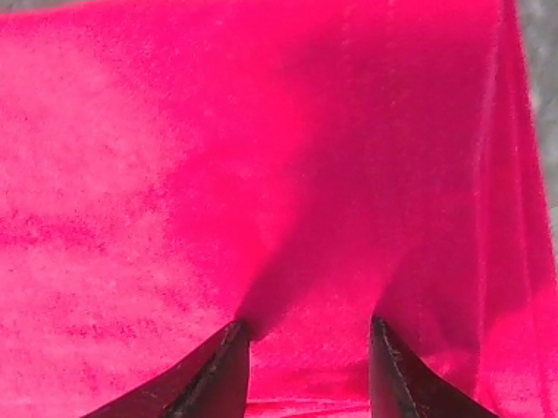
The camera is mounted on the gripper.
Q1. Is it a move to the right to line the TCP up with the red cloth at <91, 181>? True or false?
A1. False

